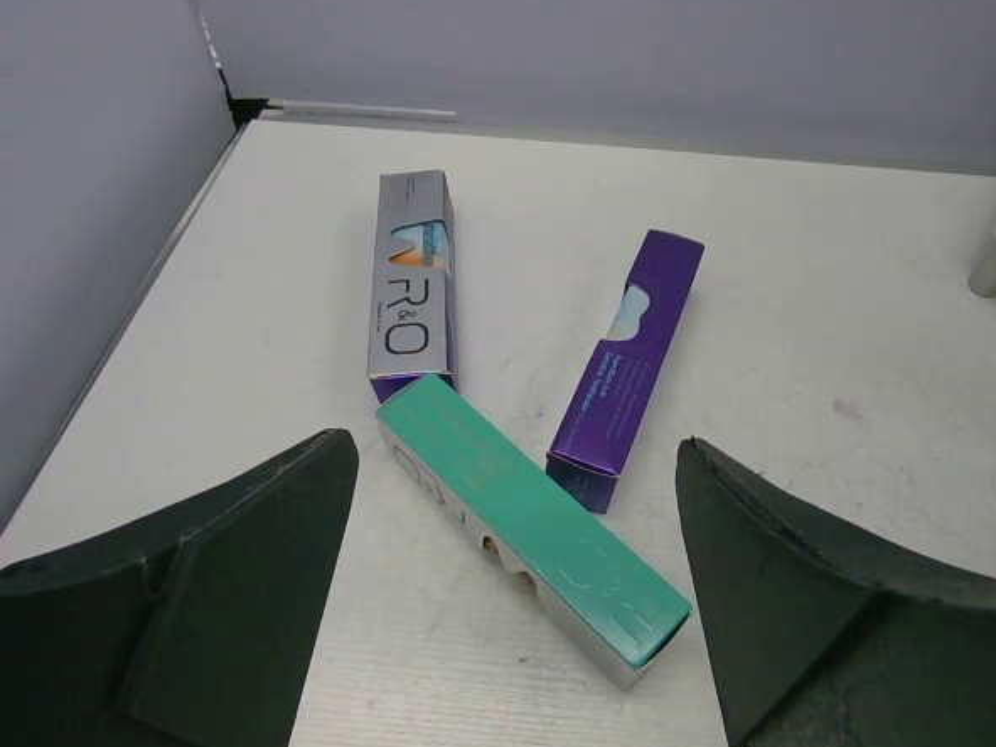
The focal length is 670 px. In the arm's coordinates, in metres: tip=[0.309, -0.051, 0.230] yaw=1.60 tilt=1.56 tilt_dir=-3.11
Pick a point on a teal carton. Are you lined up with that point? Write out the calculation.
Teal carton: at (615, 607)
Where the gripper would land, going straight down: (516, 688)
Gap right in the picture ≈ 0.044 m
Gap up in the picture ≈ 0.023 m
Picture right, in the arm's axes = (cos(yaw), sin(yaw)) = (cos(1.60), sin(1.60)) = (-0.029, 1.000)
Picture up, in the arm's axes = (-sin(yaw), cos(yaw)) = (-1.000, -0.029)
Move = gap right × picture right + gap up × picture up = 0.044 × (-0.029, 1.000) + 0.023 × (-1.000, -0.029) = (-0.024, 0.043) m
Goal = tip + move = (0.309, -0.051) + (-0.024, 0.043) = (0.285, -0.008) m
Distance to move = √((-0.024)² + 0.043²) = 0.049 m
Lined up (within 0.02 m)? 0.049 ≥ 0.02, so no
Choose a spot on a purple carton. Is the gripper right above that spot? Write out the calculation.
Purple carton: at (594, 442)
Where the gripper would land, going straight down: (516, 688)
Gap right in the picture ≈ 0.037 m
Gap up in the picture ≈ 0.108 m
Picture right, in the arm's axes = (cos(yaw), sin(yaw)) = (cos(1.60), sin(1.60)) = (-0.029, 1.000)
Picture up, in the arm's axes = (-sin(yaw), cos(yaw)) = (-1.000, -0.029)
Move = gap right × picture right + gap up × picture up = 0.037 × (-0.029, 1.000) + 0.108 × (-1.000, -0.029) = (-0.109, 0.034) m
Goal = tip + move = (0.309, -0.051) + (-0.109, 0.034) = (0.200, -0.017) m
Distance to move = √((-0.109)² + 0.034²) = 0.114 m
Lined up (within 0.02 m)? 0.114 ≥ 0.02, so no
